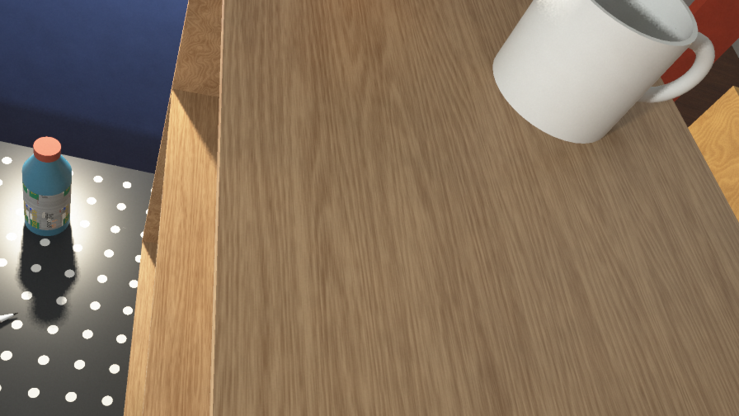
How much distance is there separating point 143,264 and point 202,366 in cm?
41.5

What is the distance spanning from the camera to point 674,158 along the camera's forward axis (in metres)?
0.41

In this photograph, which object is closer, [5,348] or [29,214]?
[5,348]

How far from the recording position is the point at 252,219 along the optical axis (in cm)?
26.4

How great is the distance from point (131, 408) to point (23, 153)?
1.381ft

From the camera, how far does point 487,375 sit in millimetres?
261

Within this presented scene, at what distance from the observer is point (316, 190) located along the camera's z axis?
286mm

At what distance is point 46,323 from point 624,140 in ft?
2.39

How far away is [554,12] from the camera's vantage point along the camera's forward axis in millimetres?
341

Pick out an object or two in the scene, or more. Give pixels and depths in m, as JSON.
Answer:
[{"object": "mug", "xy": [596, 62], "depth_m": 0.336}, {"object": "bottle", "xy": [47, 188], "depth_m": 0.811}]

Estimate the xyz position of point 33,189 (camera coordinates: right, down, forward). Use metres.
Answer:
(-0.419, -0.023, 0.812)

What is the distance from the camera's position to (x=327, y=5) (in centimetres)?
36.9

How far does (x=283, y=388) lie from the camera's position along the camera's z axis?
227mm

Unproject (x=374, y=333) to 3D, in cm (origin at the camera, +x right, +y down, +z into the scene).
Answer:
(0.2, 4.9, 25.3)

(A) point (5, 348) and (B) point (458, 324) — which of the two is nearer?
(B) point (458, 324)

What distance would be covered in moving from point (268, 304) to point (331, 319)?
0.03 metres

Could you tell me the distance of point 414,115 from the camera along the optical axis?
0.34m
